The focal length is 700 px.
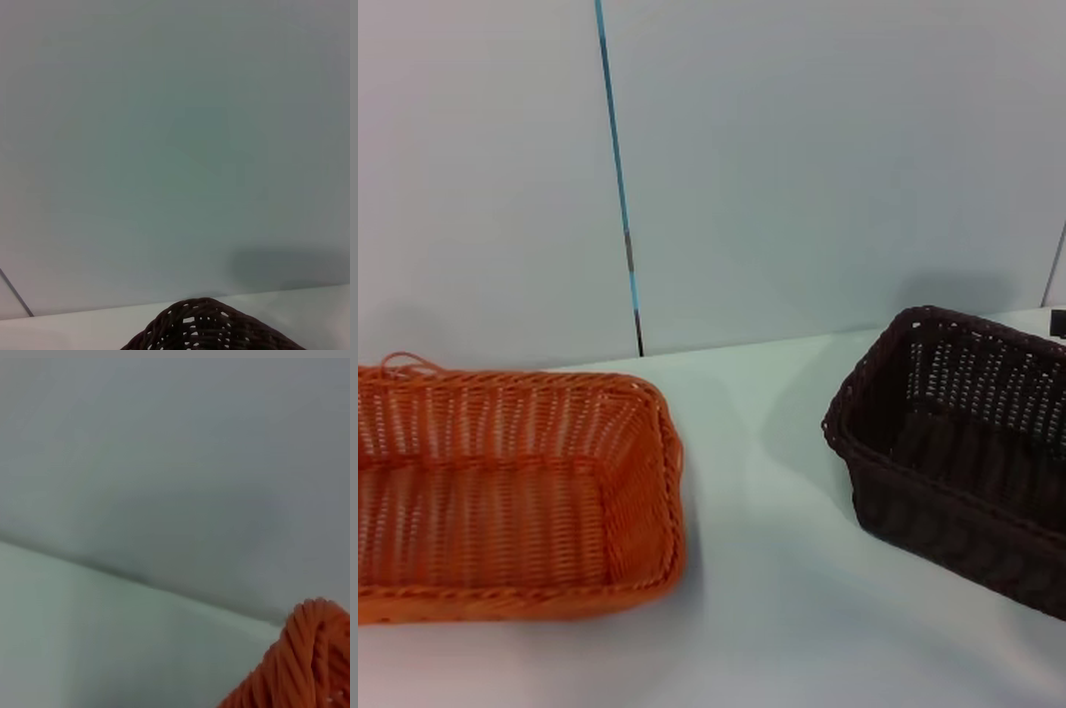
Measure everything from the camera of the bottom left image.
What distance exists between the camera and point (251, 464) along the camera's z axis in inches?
14.08

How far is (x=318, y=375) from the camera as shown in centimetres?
32.2

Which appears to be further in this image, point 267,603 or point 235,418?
point 267,603

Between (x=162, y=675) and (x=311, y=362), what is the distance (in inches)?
6.99

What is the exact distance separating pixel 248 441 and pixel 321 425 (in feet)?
0.113

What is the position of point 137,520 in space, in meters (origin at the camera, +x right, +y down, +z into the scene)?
(-0.021, -0.007, 0.388)

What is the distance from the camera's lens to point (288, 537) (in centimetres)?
39.7

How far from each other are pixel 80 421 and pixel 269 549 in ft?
0.441

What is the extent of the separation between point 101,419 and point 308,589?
0.569 ft

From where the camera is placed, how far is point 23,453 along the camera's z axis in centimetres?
35.3

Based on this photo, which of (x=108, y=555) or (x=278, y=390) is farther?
(x=108, y=555)

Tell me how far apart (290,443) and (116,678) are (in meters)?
0.148

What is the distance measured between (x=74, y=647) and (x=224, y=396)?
0.486 ft

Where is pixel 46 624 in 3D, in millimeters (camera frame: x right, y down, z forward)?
(-68, 49, 363)

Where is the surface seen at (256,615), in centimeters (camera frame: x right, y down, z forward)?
(5.2, 5.3, 45.3)

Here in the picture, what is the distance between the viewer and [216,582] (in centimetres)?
42.8

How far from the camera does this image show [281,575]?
0.423m

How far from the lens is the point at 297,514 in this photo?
384 millimetres

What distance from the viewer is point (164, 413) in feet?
1.103

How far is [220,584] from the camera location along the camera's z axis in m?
0.430
